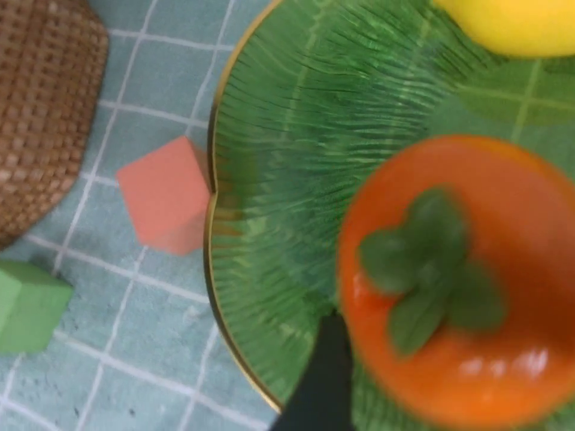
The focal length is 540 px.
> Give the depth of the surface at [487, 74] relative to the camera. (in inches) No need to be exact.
9 inches
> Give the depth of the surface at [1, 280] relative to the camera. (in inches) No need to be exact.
9 inches
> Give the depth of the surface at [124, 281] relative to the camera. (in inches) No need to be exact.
10 inches
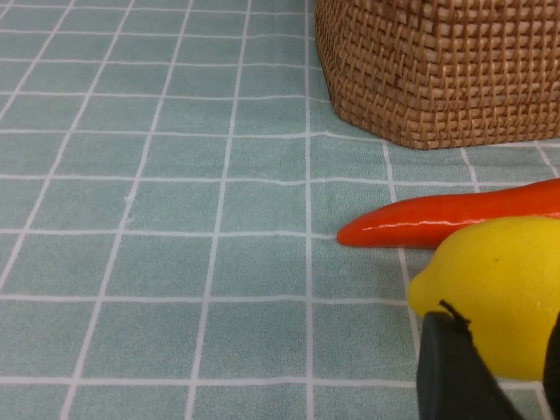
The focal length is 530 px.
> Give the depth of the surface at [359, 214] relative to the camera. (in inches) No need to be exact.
11 inches
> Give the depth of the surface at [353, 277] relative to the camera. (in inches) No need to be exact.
10 inches
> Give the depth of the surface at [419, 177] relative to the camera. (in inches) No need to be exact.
12 inches
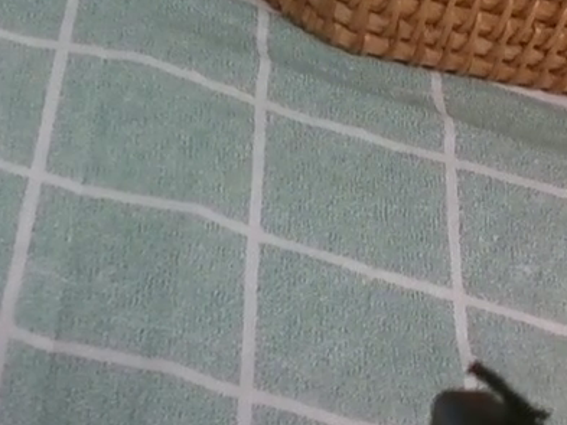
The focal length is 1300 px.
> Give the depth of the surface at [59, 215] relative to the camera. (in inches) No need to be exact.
10 inches
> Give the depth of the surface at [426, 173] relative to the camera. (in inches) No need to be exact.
12 inches
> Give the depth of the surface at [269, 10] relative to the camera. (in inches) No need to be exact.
13 inches
